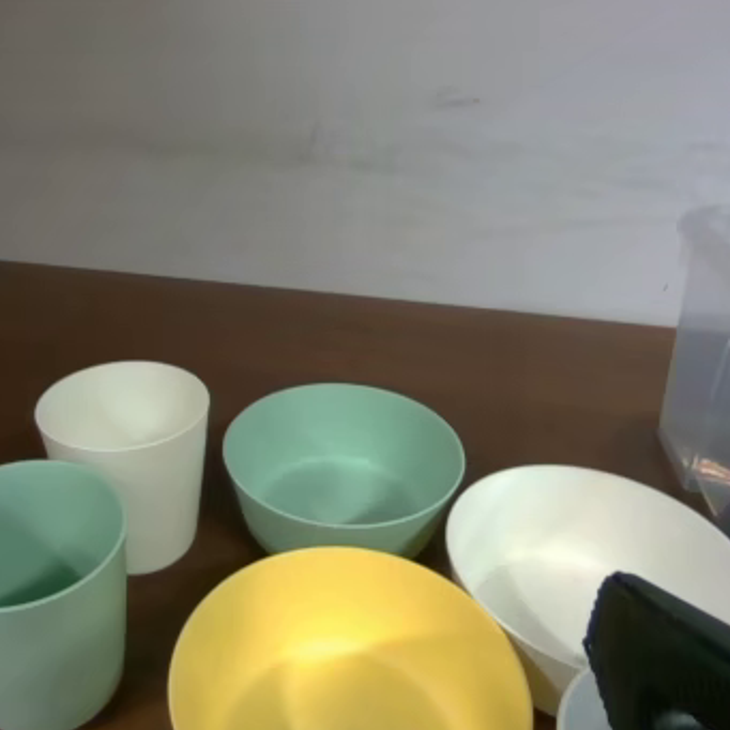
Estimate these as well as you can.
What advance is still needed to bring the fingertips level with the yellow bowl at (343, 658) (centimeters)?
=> 13.5 centimeters
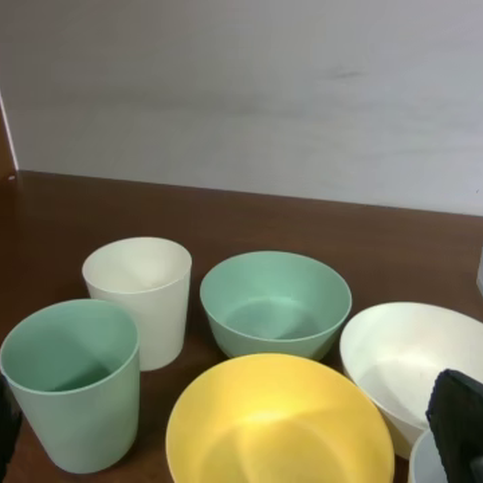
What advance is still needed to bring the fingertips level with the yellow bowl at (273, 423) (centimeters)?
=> 13.5 centimeters
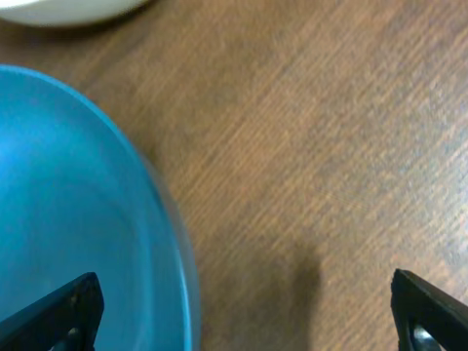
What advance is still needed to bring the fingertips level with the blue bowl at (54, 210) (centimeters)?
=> 7.3 centimeters
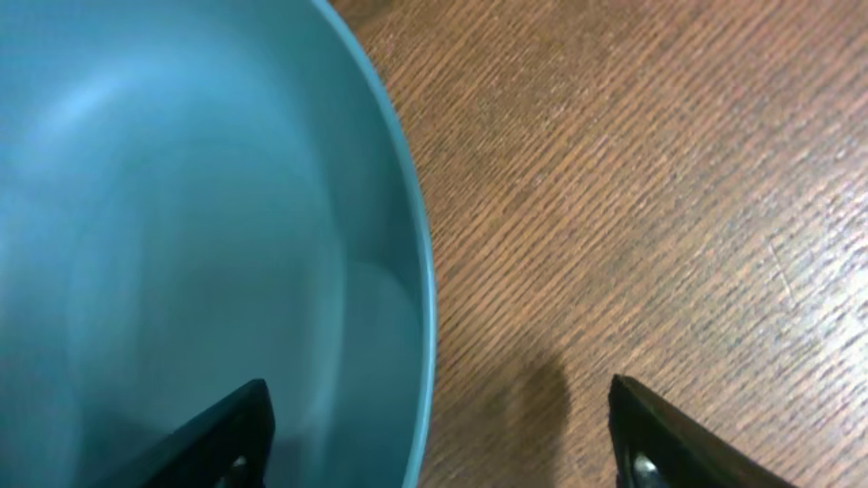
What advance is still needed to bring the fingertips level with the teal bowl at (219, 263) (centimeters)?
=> 5.7 centimeters
